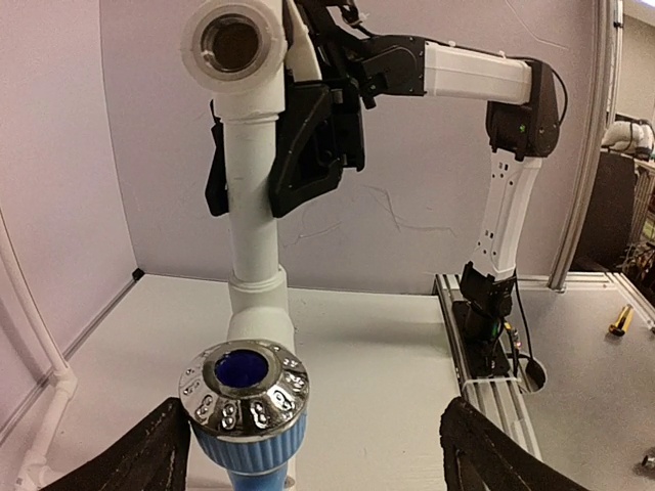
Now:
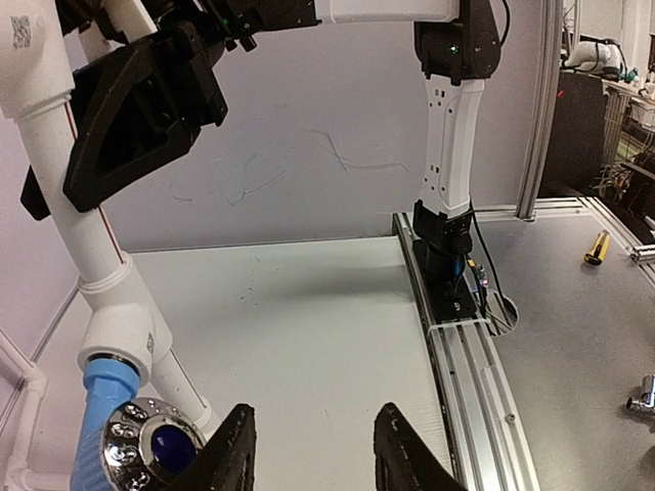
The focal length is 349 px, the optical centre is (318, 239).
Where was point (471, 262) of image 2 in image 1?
[507, 325]
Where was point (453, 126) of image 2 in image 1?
[512, 197]
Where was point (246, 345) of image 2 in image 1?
hidden
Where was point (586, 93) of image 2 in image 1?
[618, 173]
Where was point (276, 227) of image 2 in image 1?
[324, 274]
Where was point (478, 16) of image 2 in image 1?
[544, 101]
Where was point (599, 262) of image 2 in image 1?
[622, 333]
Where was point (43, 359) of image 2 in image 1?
[73, 362]
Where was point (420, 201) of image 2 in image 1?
[470, 262]
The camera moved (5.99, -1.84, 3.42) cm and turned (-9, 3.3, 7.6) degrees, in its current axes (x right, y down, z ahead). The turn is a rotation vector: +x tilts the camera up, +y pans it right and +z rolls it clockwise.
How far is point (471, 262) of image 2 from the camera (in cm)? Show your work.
Same point in image 1: (507, 325)
Lens distortion: too large to triangulate
Depth by eye ≈ 54.7 cm
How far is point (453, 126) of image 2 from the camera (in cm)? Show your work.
Same point in image 1: (512, 197)
Lens distortion: too large to triangulate
Depth by eye ≈ 39.3 cm
